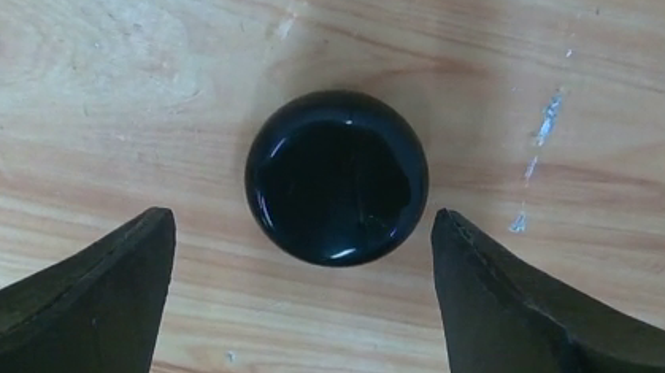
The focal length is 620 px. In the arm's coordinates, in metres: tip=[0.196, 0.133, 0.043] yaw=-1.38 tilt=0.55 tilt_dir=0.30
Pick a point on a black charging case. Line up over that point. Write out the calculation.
Black charging case: at (337, 178)
Going straight down, the gripper lands at: (307, 204)
Offset right in the picture ≈ 0.007 m
Offset up in the picture ≈ 0.007 m
Picture right, in the arm's axes = (cos(yaw), sin(yaw)) = (cos(-1.38), sin(-1.38)) = (0.190, -0.982)
Picture up, in the arm's axes = (-sin(yaw), cos(yaw)) = (0.982, 0.190)
Move = offset right * picture right + offset up * picture up = 0.007 * (0.190, -0.982) + 0.007 * (0.982, 0.190) = (0.008, -0.006) m
Target = tip + move = (0.196, 0.133) + (0.008, -0.006) = (0.204, 0.127) m
Length of the move = sqrt(0.008^2 + (-0.006)^2) = 0.010 m
Lined up before moving (within 0.02 m)? 0.010 < 0.02, so yes
